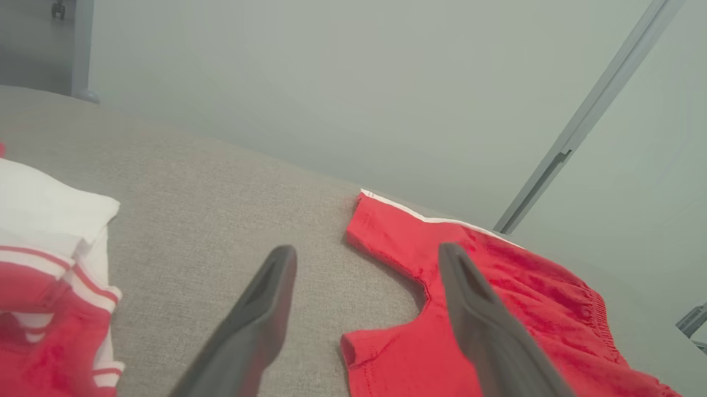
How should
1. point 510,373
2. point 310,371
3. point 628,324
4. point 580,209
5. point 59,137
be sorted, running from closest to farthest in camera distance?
1. point 510,373
2. point 310,371
3. point 59,137
4. point 628,324
5. point 580,209

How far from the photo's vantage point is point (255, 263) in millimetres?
280

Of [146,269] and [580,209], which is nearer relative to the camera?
[146,269]

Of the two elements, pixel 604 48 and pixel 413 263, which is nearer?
pixel 413 263

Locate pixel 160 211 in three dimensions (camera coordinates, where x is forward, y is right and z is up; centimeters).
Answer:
(29.1, -15.3, -1.0)

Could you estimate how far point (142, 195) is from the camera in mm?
298

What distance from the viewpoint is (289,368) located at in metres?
0.218

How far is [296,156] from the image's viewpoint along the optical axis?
79.1 cm

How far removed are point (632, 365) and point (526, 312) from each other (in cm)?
16.5

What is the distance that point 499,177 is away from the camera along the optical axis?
866 millimetres

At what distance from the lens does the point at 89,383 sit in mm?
156

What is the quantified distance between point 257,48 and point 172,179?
42.6 cm

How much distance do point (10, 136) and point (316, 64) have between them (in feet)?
1.608

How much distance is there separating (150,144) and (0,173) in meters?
0.160

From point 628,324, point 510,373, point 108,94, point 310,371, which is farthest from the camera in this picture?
point 108,94

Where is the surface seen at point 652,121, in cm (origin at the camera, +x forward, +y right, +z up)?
(83.1, 73.1, 19.0)

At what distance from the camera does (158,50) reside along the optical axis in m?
0.665

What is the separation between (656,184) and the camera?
92.8cm

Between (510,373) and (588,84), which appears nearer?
(510,373)

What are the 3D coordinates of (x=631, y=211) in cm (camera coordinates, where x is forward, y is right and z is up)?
(96.9, 78.8, -3.6)

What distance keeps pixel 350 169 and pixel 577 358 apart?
587 millimetres

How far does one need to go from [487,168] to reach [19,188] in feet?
2.687

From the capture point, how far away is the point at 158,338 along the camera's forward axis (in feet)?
0.668
